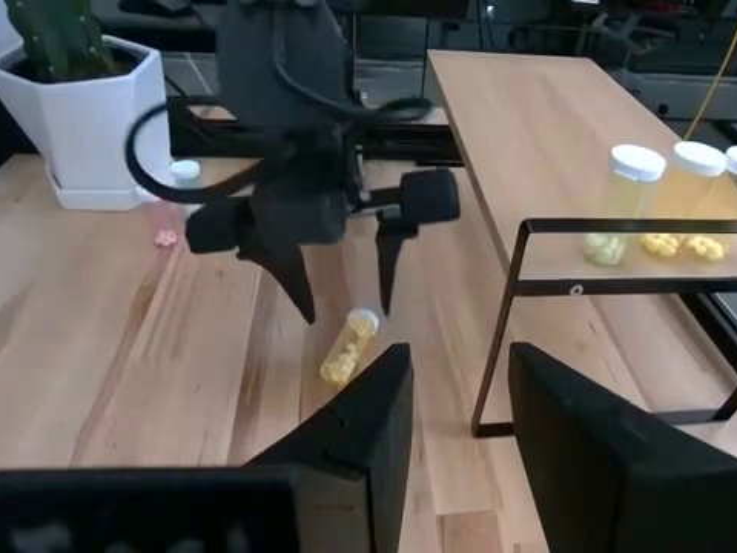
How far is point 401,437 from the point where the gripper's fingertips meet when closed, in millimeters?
33

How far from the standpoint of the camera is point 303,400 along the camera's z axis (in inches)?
14.48

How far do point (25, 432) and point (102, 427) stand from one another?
0.046 metres

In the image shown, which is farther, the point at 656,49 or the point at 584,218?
the point at 656,49

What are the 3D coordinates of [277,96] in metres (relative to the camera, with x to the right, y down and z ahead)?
(-0.044, -0.088, 0.247)

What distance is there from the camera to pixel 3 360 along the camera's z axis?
0.395 m

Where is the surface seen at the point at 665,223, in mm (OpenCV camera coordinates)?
(149, -27, 235)

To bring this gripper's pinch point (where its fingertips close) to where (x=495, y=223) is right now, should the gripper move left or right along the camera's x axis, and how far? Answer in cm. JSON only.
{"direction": "right", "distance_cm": 5.4}

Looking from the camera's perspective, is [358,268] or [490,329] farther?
[358,268]

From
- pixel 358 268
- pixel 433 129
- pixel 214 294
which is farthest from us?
pixel 433 129

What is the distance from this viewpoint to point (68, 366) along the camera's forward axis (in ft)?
1.283

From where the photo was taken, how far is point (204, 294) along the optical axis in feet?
1.488

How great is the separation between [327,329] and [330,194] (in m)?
0.172

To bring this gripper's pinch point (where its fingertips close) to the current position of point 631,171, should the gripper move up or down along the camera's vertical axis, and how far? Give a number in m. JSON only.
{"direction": "up", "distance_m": 0.069}

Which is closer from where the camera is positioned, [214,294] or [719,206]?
[719,206]

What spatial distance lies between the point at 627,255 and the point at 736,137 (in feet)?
10.916

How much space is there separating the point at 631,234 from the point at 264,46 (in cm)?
21.1

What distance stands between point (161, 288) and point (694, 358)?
0.467m

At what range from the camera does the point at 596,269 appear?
0.840 ft

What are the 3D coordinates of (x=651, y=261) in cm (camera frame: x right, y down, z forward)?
(15.7, -0.8, 26.0)

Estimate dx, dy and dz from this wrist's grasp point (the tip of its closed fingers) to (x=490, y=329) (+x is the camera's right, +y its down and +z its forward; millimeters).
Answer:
(84, 28, 315)

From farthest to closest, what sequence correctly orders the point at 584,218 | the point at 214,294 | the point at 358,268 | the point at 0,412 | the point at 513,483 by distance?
the point at 358,268
the point at 214,294
the point at 0,412
the point at 513,483
the point at 584,218

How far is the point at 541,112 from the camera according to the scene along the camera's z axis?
0.422m

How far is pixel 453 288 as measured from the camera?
1.517ft

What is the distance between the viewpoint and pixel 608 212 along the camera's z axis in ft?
0.816

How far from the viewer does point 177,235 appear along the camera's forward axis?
1.695 ft

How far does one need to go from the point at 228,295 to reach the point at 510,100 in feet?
1.012
